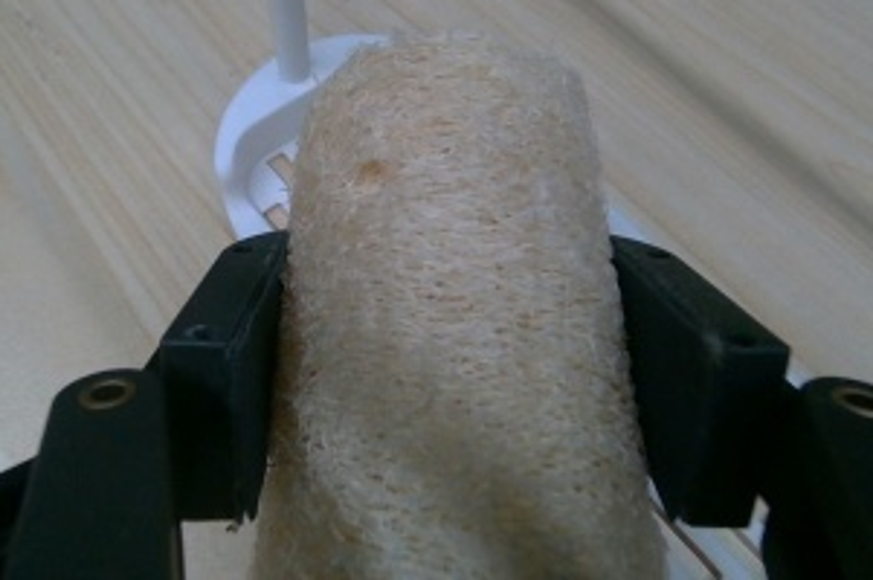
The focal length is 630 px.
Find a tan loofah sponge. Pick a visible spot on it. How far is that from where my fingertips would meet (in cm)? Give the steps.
Where the fingertips would meet: at (428, 268), depth ≈ 11.2 cm
Tan loofah sponge: at (448, 245), depth ≈ 6.3 cm
Ahead = object depth - fingertip depth = 6.3 - 11.2 = -4.9 cm
Right of the fingertips ≈ -0.2 cm
Down from the fingertips ≈ -0.5 cm
Total distance = sqrt(ahead^2 + right^2 + down^2) = sqrt((-4.9)^2 + (-0.2)^2 + (-0.5)^2) = 4.9 cm
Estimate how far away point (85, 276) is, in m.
0.142
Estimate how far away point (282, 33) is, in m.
0.137
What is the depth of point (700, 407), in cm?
6.5
